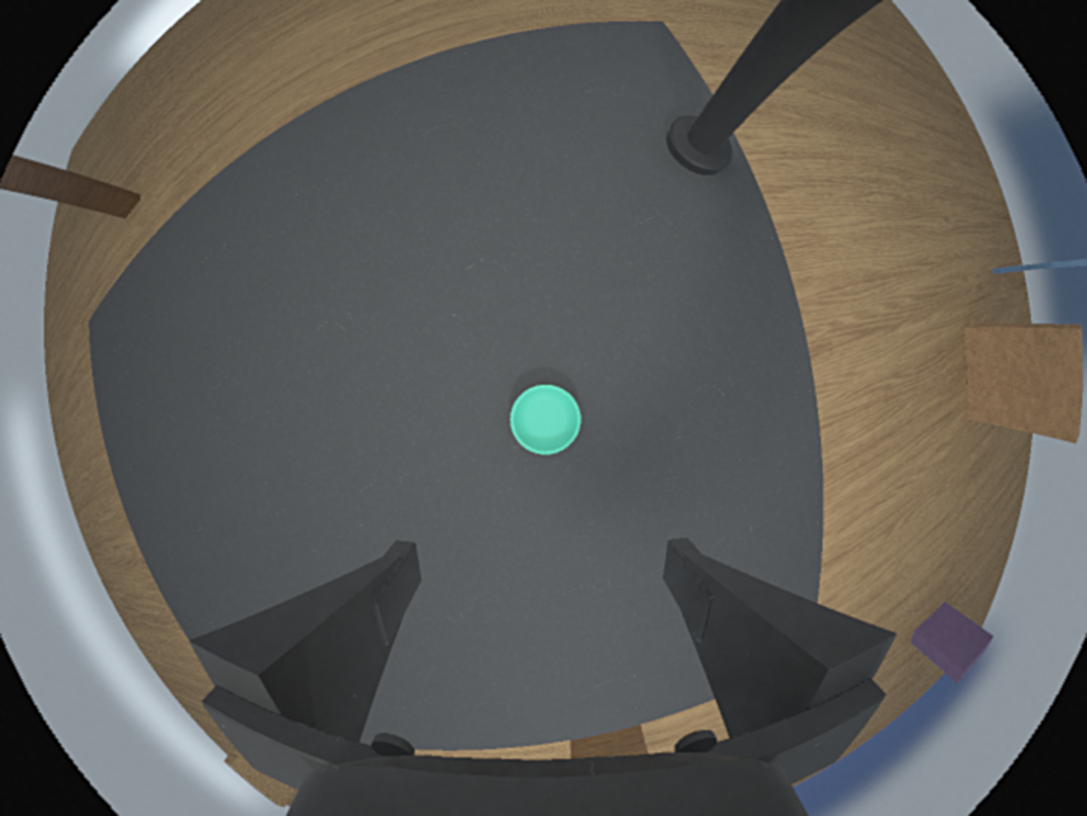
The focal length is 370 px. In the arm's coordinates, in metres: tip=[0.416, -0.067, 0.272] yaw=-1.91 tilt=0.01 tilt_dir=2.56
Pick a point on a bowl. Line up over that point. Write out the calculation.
Bowl: at (545, 419)
Spot straight below the gripper: (541, 418)
Offset right in the image ≈ 0.004 m
Offset up in the image ≈ -0.001 m
Image right, in the arm's axes = (cos(yaw), sin(yaw)) = (cos(-1.91), sin(-1.91)) = (-0.333, -0.943)
Image up, in the arm's axes = (-sin(yaw), cos(yaw)) = (0.943, -0.333)
Move = offset right · image right + offset up · image up = 0.004 · (-0.333, -0.943) + (-0.001) · (0.943, -0.333) = (-0.002, -0.003) m
New position = tip + move = (0.416, -0.067) + (-0.002, -0.003) = (0.414, -0.070) m
Length of the move = √((-0.002)² + (-0.003)²) = 0.004 m
Already lined up (within 0.02 m)? 0.004 < 0.02, so yes
